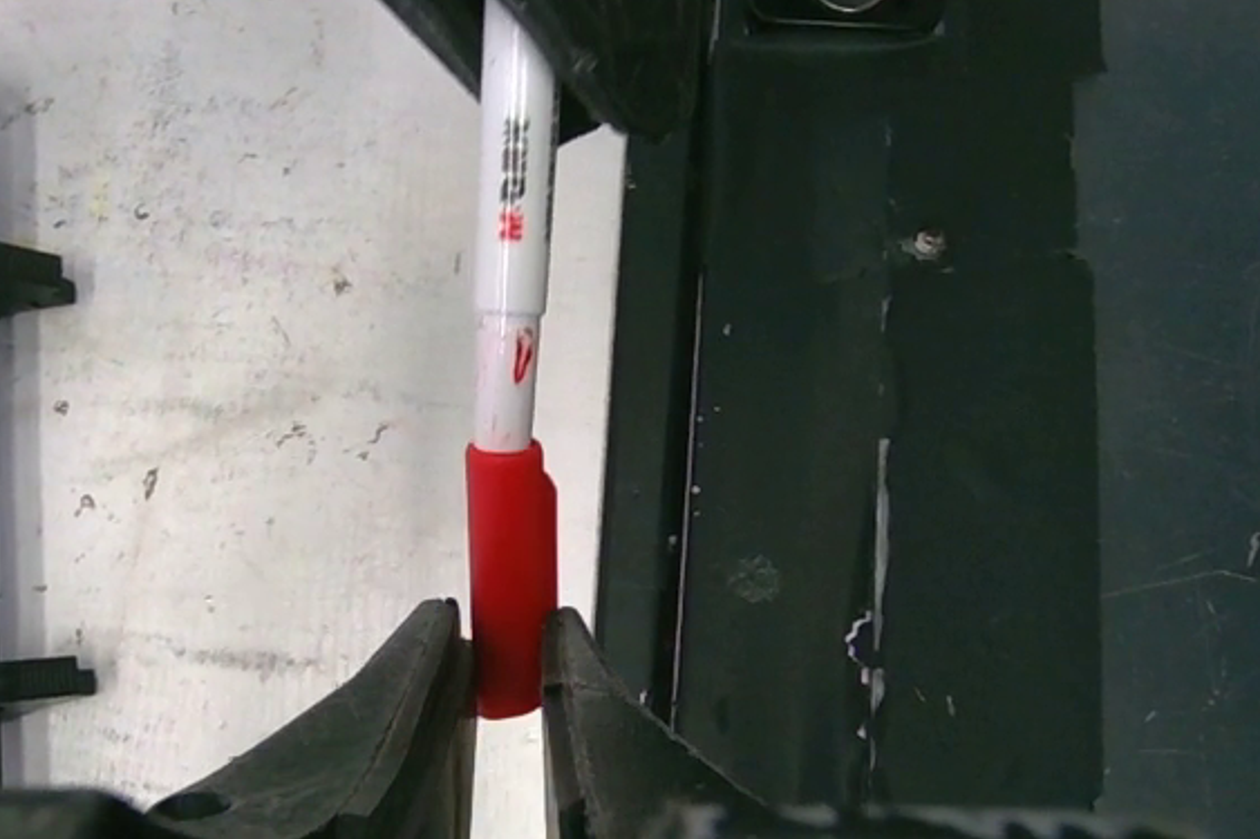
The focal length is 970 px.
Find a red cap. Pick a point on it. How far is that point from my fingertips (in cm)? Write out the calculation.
Where the fingertips would meet: pixel (502, 625), depth ≈ 14.9 cm
Red cap: pixel (511, 491), depth ≈ 13.4 cm
Forward = object depth - fingertip depth = 13.4 - 14.9 = -1.5 cm
Right of the fingertips ≈ 0.2 cm
Down from the fingertips ≈ -2.0 cm
Straight-line distance = sqrt(forward^2 + right^2 + down^2) = sqrt((-1.5)^2 + 0.2^2 + (-2.0)^2) = 2.5 cm
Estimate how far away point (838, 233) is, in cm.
34.0
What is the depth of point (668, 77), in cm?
12.4
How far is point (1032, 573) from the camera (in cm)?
31.4
